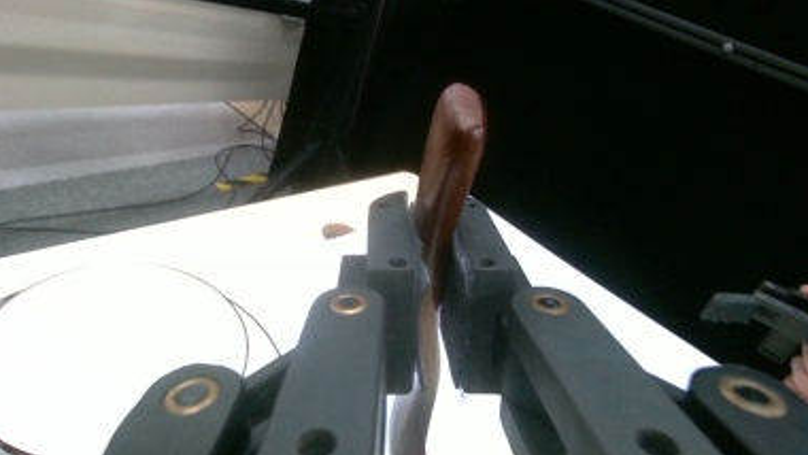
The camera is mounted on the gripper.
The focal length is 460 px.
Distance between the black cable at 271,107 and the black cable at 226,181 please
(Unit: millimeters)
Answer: 537 millimetres
